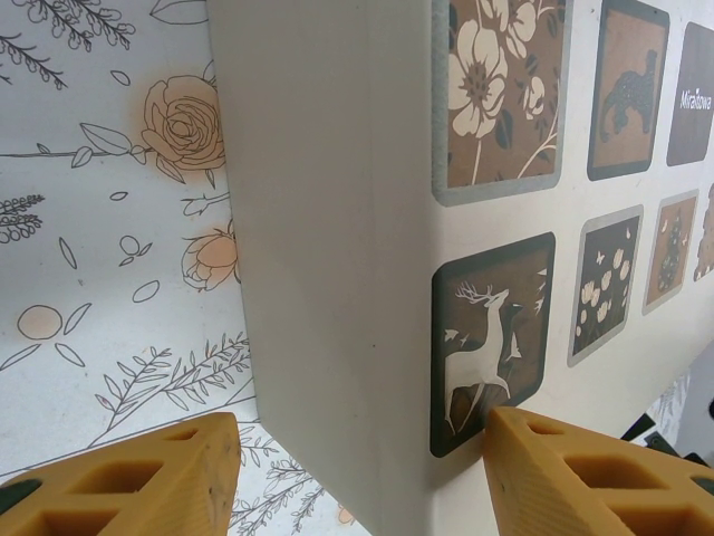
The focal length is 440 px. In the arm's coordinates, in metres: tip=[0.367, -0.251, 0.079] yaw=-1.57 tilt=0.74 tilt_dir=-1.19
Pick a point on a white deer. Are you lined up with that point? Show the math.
White deer: at (478, 366)
Spot straight below the gripper: (361, 431)
Offset right in the picture: about 0.014 m
Offset up in the picture: about 0.017 m
Picture right, in the arm's axes = (cos(yaw), sin(yaw)) = (cos(-1.57), sin(-1.57)) = (0.001, -1.000)
Picture up, in the arm's axes = (-sin(yaw), cos(yaw)) = (1.000, 0.001)
Move = offset right * picture right + offset up * picture up = 0.014 * (0.001, -1.000) + 0.017 * (1.000, 0.001) = (0.017, -0.014) m
Target = tip + move = (0.367, -0.251) + (0.017, -0.014) = (0.384, -0.265) m
Distance to move = sqrt(0.017^2 + (-0.014)^2) = 0.022 m
Lined up (within 0.02 m)? 0.022 >= 0.02, so no
